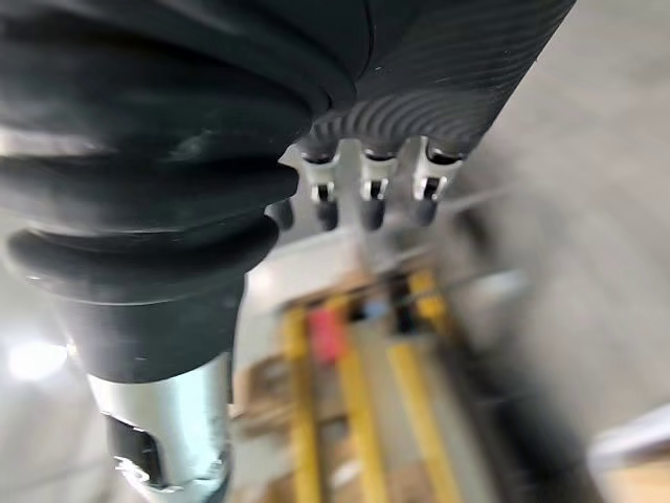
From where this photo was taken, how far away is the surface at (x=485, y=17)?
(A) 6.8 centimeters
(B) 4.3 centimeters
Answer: A
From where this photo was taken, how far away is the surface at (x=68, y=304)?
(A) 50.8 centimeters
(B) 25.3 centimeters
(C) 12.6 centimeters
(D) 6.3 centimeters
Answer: D
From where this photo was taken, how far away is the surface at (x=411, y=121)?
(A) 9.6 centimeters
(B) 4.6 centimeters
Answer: A
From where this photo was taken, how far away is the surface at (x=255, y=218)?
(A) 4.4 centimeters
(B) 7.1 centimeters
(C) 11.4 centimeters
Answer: B
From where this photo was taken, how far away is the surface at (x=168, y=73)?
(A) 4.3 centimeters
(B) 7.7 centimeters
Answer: A
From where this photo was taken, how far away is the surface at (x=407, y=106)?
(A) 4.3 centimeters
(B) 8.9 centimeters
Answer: B
